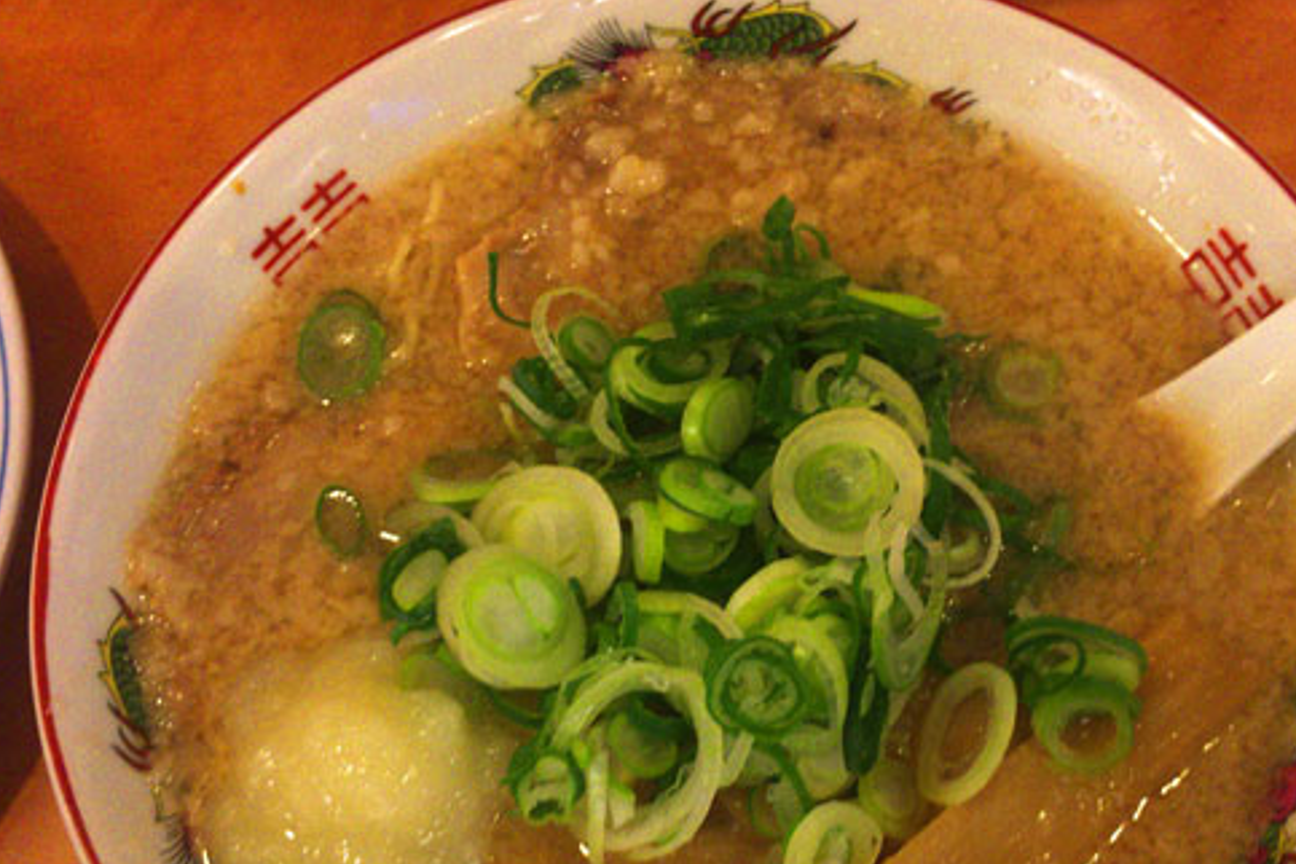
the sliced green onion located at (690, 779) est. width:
0.024 metres
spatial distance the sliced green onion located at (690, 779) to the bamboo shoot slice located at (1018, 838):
0.049 metres
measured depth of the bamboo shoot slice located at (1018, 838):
0.204 metres
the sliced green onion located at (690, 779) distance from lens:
0.199 metres
